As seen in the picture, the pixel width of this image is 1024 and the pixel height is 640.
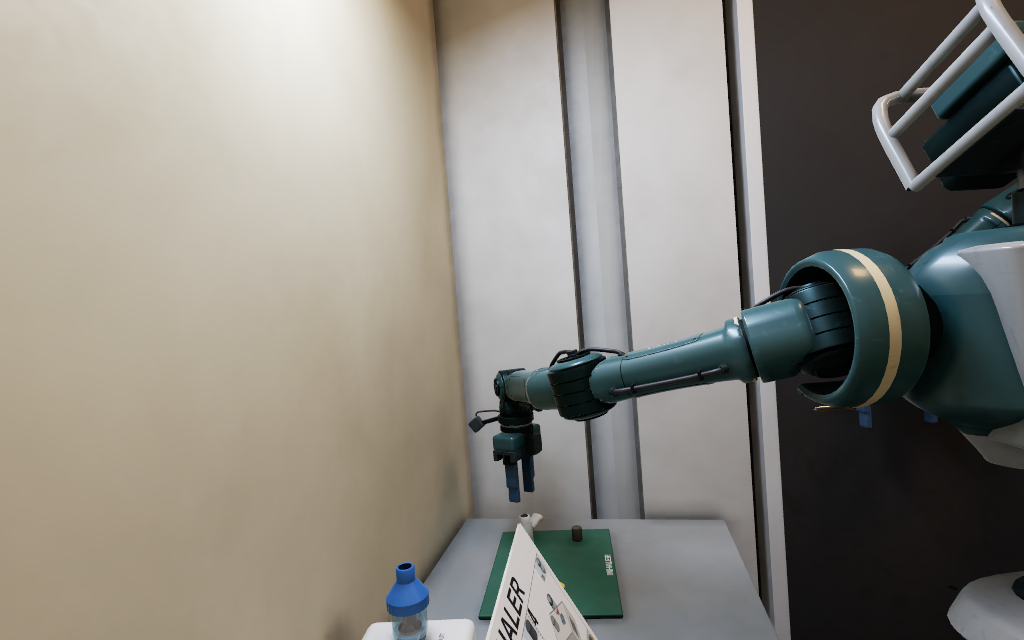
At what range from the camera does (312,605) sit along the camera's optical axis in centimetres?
63.7

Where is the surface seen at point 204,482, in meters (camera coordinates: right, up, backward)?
(-0.279, -0.147, -0.489)

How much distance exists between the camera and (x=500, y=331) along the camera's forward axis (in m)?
1.264

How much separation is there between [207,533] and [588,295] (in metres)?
0.948

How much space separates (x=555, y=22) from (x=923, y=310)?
99.6 cm

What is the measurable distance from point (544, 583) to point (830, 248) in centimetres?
91.0

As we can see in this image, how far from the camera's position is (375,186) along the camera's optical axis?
885 millimetres

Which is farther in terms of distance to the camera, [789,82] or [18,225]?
[789,82]

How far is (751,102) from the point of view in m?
1.078

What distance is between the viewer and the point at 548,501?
1262mm

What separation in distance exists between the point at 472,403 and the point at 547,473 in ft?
0.787

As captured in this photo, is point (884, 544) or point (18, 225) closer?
point (18, 225)

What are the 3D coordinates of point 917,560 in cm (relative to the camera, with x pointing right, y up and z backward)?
(79.8, -47.4, -106.2)

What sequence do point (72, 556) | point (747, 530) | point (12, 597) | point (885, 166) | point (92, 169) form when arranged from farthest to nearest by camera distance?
point (747, 530)
point (885, 166)
point (92, 169)
point (72, 556)
point (12, 597)

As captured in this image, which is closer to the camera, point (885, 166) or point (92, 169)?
point (92, 169)

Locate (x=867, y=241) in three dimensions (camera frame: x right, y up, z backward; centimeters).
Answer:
(69.3, 15.3, -105.1)

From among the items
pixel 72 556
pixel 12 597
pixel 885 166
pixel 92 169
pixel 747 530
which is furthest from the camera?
pixel 747 530

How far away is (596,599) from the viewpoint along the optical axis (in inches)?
33.35

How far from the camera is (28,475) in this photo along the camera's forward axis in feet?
1.139

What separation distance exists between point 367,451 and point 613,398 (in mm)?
368

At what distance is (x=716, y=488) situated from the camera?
1129 millimetres

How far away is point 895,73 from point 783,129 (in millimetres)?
217

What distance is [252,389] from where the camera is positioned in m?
0.560
